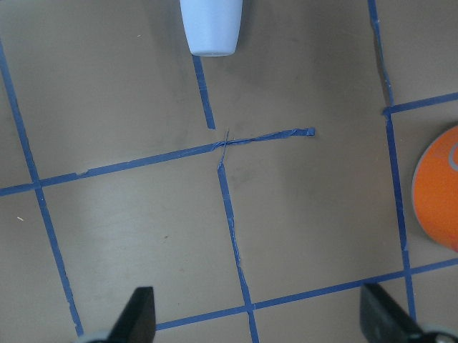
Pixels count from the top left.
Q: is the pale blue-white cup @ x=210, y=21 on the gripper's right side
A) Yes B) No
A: B
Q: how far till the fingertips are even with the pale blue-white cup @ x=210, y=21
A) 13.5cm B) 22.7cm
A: B
